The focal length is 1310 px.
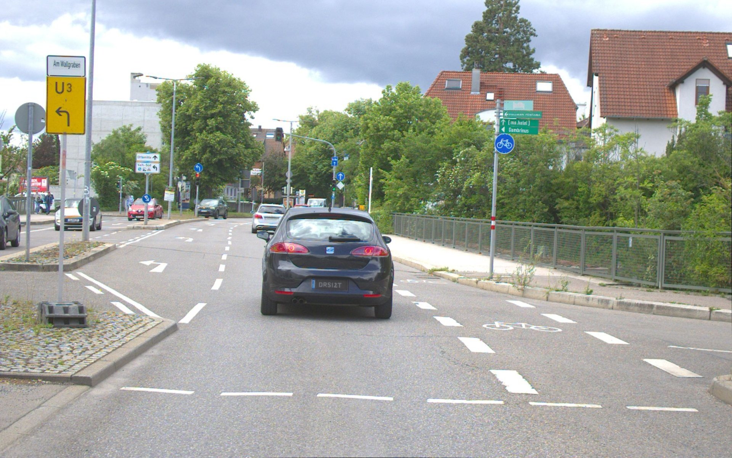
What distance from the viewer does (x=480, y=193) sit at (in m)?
61.7

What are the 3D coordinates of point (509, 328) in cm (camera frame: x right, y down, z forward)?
(189, 133, 1687)

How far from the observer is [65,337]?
12577 millimetres

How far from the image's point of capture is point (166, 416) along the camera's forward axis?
30.3 feet

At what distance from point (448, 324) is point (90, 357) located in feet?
21.9

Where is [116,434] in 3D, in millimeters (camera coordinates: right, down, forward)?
(-1568, 1327, 8291)

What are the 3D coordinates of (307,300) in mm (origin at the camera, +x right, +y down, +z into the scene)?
(-711, 965, 16639)

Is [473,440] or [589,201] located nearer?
[473,440]

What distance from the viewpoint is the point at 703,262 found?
23.3m

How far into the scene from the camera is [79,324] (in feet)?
44.6

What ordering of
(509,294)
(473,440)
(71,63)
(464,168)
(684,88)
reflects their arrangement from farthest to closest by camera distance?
(684,88)
(464,168)
(509,294)
(71,63)
(473,440)

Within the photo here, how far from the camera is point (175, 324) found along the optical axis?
14.6m

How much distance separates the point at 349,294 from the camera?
52.8 feet

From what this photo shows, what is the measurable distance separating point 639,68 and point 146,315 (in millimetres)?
56937

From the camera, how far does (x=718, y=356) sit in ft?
47.7

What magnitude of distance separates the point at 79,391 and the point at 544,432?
3519 mm

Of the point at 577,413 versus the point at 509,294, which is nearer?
the point at 577,413

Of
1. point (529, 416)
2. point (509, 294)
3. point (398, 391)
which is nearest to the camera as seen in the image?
point (529, 416)

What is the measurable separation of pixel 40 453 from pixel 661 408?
4.96 meters

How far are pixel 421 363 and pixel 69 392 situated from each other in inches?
150

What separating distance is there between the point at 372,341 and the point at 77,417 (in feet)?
19.3

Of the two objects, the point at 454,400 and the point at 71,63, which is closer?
the point at 454,400

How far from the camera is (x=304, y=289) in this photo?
15980 millimetres
